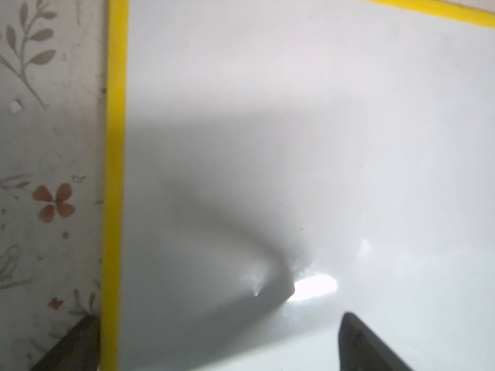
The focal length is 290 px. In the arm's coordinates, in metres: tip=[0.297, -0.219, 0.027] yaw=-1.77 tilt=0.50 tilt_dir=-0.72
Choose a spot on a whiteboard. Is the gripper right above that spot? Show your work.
Whiteboard: pixel (365, 145)
Where the gripper would land: (208, 309)
Offset right in the image ≈ 0.065 m
Offset up in the image ≈ 0.058 m
Image right, in the arm's axes = (cos(yaw), sin(yaw)) = (cos(-1.77), sin(-1.77)) = (-0.198, -0.980)
Image up, in the arm's axes = (-sin(yaw), cos(yaw)) = (0.980, -0.198)
Move = offset right × image right + offset up × image up = 0.065 × (-0.198, -0.980) + 0.058 × (0.980, -0.198) = (0.044, -0.075) m
Target = tip + move = (0.297, -0.219) + (0.044, -0.075) = (0.341, -0.294) m
Distance to move = √(0.044² + (-0.075)²) = 0.087 m
Lined up (within 0.02 m)? 0.087 ≥ 0.02, so no
